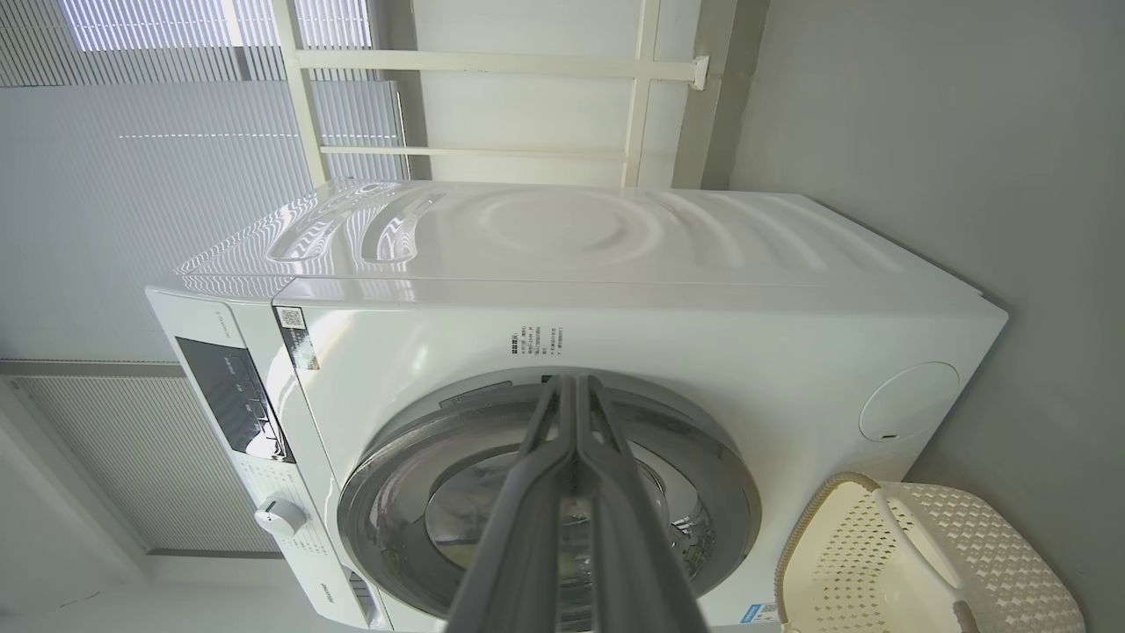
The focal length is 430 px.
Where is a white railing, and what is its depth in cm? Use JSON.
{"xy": [638, 69], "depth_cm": 94.2}
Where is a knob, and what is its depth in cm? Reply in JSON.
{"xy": [279, 517], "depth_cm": 49.6}
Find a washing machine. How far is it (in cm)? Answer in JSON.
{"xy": [376, 323], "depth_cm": 36.7}
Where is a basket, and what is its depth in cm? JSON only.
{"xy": [857, 559], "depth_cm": 53.1}
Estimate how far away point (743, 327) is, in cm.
37.2
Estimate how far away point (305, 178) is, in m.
1.075
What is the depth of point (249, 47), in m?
0.933
